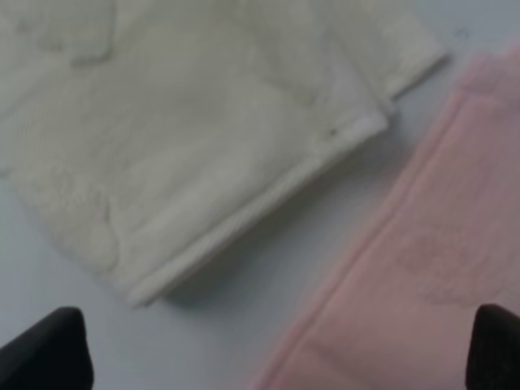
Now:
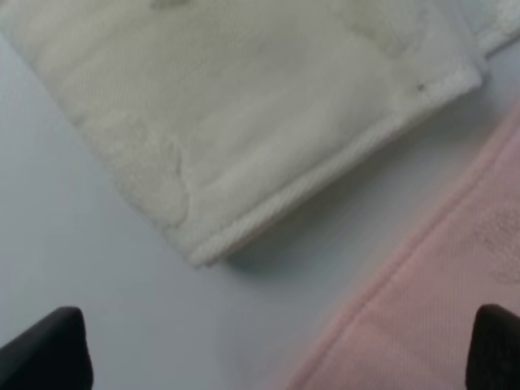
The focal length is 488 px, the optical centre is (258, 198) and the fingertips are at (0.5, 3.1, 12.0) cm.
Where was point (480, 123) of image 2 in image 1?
[393, 158]
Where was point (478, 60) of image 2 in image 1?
[385, 103]
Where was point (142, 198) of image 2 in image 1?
[73, 245]
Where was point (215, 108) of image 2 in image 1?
[141, 158]
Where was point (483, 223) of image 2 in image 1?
[405, 249]
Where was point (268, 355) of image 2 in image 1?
out of view
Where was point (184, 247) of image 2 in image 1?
[119, 289]
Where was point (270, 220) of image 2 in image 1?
[202, 260]
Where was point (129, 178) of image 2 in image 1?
[58, 227]
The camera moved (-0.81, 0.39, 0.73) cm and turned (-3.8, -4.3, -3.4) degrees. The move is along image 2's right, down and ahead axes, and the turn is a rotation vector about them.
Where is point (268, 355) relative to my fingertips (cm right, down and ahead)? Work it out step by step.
In image 1: out of view, so can't triangulate
Depth by eye ≈ 17.3 cm
Right of the camera = (x − centre x) × depth ÷ focal length = (268 − 258) × 17.3 ÷ 488 = 0.4 cm
Down from the camera = (y − centre y) × depth ÷ focal length = (355 − 198) × 17.3 ÷ 488 = 5.6 cm
From the fingertips = (right, down, depth) − fingertips = (0.4, 5.6, 17.3) − (0.5, 3.1, 12.0) = (-0.1, 2.5, 5.3) cm
Between the fingers? no
